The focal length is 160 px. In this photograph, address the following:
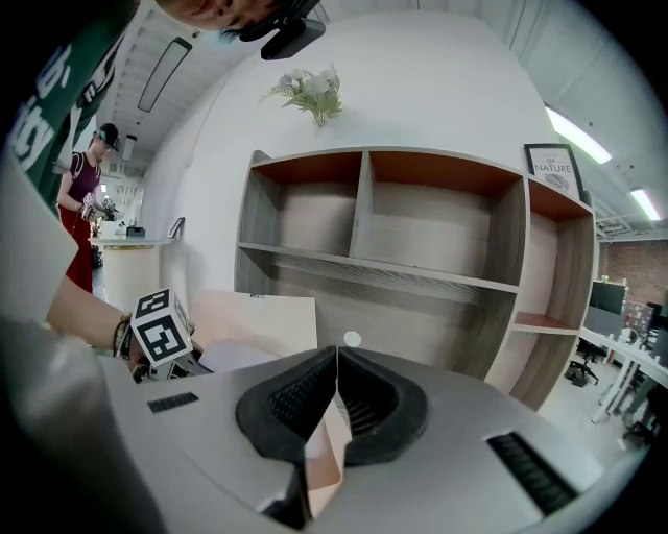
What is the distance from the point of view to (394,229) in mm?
385

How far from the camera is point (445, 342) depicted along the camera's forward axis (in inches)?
12.99

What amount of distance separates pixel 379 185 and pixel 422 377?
43.6 cm

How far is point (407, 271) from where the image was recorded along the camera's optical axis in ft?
0.83

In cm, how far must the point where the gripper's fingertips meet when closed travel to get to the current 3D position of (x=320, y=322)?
36.3

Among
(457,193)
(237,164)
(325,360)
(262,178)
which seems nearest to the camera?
(325,360)

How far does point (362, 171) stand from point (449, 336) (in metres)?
0.43

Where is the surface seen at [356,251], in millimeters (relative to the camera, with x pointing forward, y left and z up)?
(286, -41, 33)

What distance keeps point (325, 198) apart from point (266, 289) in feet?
1.17

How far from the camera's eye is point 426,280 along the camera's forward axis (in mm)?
331

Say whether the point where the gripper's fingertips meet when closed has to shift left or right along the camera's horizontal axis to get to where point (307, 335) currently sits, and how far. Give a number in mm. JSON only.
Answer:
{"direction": "left", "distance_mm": 64}

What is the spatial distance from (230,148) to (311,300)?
0.92m

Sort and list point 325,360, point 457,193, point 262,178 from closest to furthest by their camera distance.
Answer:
point 325,360, point 457,193, point 262,178

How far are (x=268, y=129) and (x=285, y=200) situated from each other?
16.45 inches

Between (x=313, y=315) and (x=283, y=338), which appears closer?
(x=283, y=338)

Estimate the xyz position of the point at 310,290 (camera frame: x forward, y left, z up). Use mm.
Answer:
(461, 70, -62)

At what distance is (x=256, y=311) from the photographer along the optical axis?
1.230 feet

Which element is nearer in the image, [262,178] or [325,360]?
[325,360]

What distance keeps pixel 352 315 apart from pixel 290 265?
239 millimetres

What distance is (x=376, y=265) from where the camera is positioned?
26.7 cm

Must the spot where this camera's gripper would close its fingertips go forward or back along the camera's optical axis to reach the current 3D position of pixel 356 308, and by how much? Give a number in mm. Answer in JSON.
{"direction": "forward", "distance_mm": 305}

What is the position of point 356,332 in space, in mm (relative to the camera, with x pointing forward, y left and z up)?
(413, -61, -172)

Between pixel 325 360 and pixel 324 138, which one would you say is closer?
pixel 325 360

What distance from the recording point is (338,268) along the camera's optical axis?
1.395 feet

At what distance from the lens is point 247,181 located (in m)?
0.37

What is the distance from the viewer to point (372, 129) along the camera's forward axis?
388 millimetres

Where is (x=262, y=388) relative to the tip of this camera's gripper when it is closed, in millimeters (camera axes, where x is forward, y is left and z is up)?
(-53, 23, 4)
